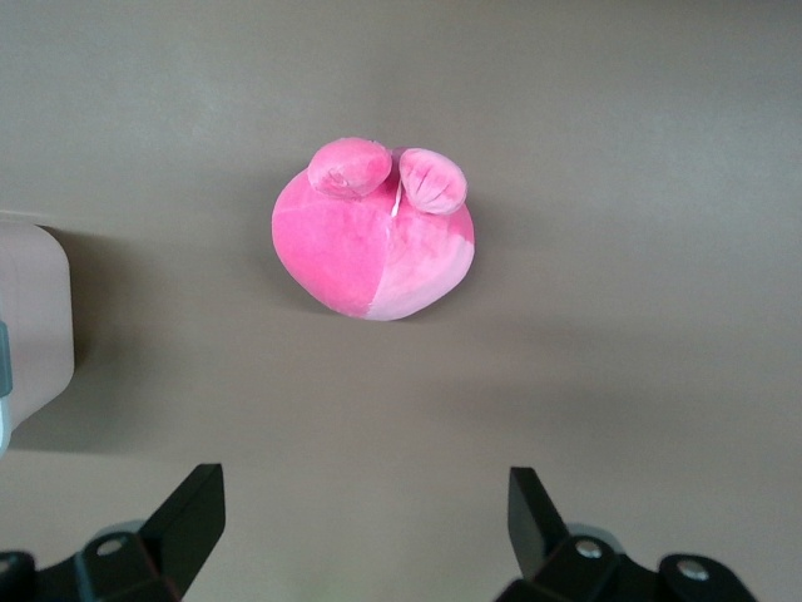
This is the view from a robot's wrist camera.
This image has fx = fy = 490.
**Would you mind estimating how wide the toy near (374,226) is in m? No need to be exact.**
0.18

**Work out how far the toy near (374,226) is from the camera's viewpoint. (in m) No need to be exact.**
0.37

